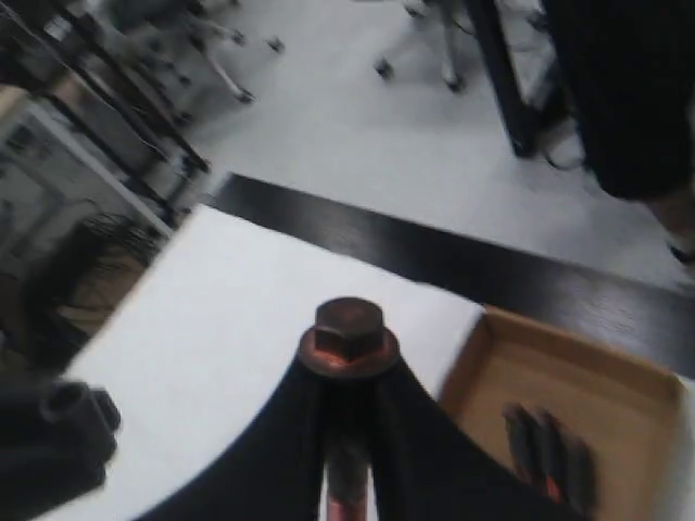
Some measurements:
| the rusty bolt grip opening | 13 millimeters |
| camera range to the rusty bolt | 96 millimeters |
